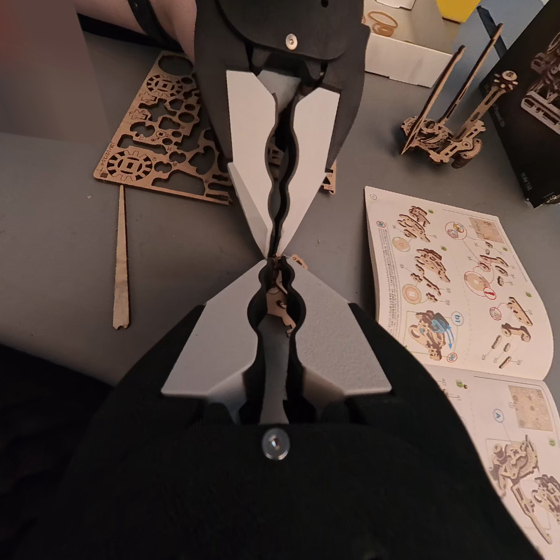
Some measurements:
the spot at (111, 316) camera range:
5.6 inches
the spot at (557, 411) or the spot at (317, 43) farther away:
the spot at (557, 411)
depth of the spot at (352, 149):
9.1 inches
